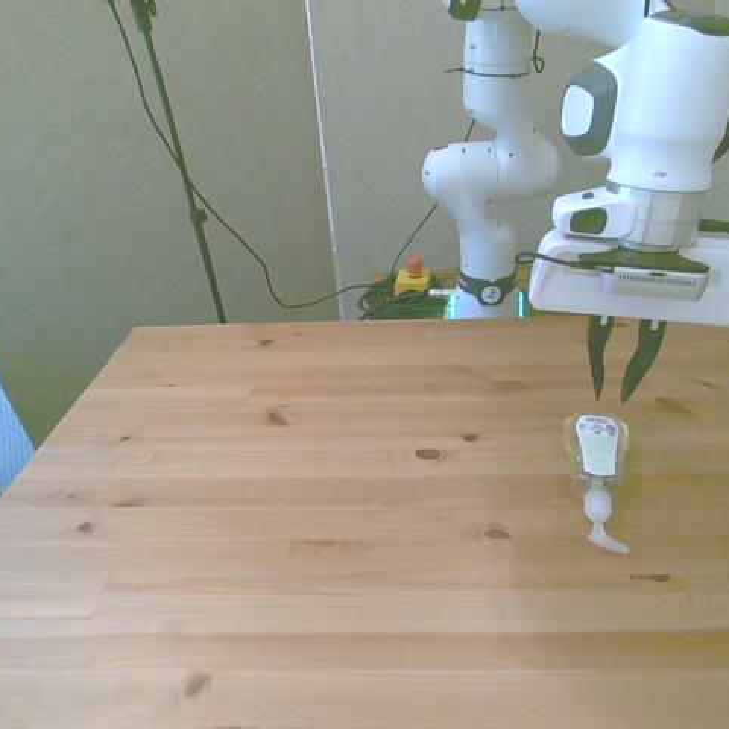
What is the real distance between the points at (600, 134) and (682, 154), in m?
0.078
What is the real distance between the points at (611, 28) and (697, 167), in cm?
28.1
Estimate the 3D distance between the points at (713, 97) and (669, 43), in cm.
5.4
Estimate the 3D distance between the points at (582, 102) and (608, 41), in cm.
20.7
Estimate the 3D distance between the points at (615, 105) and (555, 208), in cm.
9.8
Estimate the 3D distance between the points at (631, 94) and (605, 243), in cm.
12.2
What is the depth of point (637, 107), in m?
0.488
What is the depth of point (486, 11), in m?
0.835
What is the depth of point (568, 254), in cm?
55.9
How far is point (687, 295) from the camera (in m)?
0.557
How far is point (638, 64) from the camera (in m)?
0.484
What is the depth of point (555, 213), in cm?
54.6
